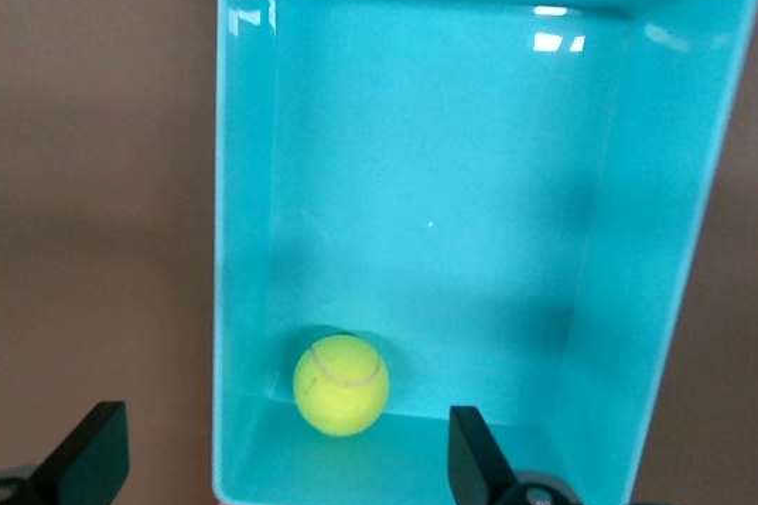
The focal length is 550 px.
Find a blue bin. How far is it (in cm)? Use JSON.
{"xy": [471, 130], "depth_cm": 35.6}
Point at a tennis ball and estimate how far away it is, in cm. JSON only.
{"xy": [340, 375], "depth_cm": 35.3}
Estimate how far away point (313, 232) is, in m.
0.384
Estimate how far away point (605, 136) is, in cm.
34.9
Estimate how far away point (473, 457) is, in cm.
12.1
